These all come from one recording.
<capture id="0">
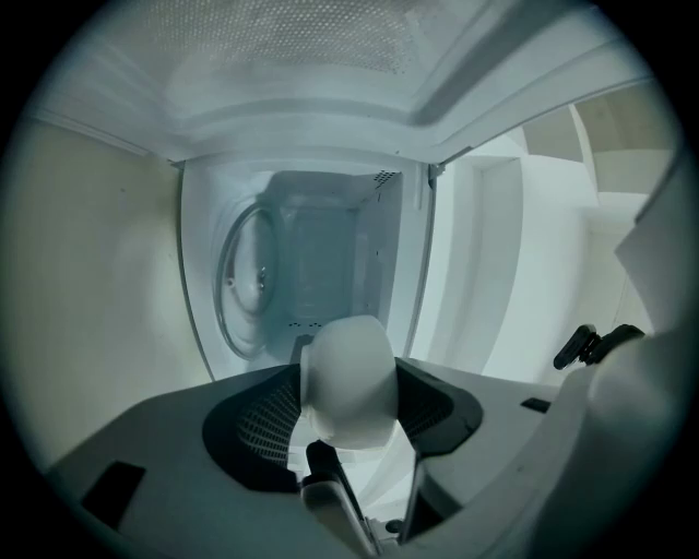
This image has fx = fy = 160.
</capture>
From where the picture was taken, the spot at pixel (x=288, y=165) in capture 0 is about 123 mm away.
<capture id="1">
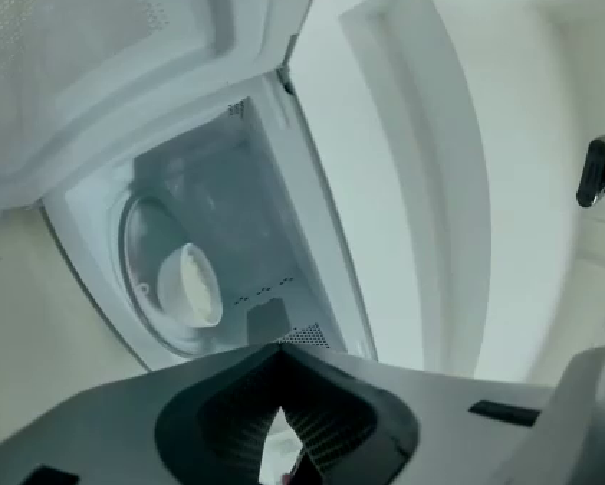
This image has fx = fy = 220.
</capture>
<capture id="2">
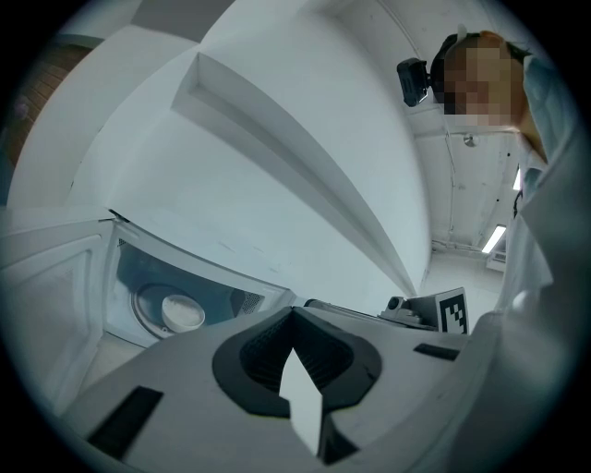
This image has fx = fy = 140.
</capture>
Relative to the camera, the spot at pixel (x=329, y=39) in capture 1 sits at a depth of 384 mm.
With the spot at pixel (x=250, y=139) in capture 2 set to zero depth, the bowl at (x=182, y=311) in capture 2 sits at -220 mm.
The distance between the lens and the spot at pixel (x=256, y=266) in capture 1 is 444 mm.
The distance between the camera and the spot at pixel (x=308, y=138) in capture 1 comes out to 156 mm.
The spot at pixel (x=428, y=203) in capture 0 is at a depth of 134 mm.
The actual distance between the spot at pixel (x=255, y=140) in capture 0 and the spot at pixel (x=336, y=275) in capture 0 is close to 330 mm.
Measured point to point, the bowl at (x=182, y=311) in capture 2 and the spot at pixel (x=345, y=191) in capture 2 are 769 mm apart.
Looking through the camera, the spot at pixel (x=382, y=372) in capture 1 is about 75 mm away.
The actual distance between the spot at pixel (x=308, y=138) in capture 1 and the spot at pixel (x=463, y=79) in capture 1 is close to 482 mm.
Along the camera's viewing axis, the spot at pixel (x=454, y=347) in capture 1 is 831 mm out.
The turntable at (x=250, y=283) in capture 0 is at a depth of 216 mm.
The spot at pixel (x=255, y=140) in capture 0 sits 88 mm from the camera.
